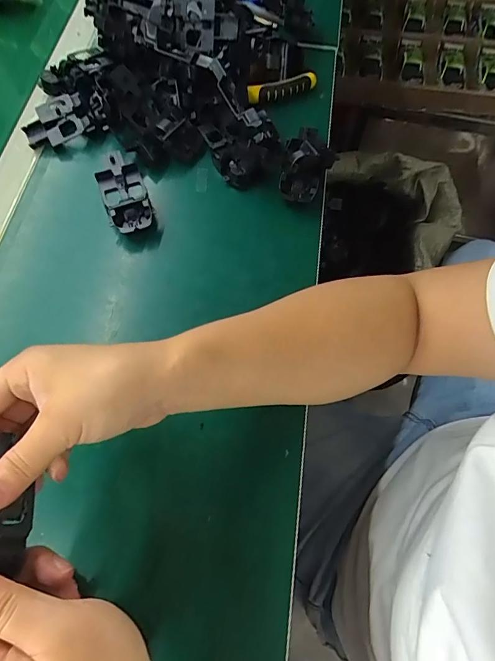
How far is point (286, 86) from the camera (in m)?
0.436
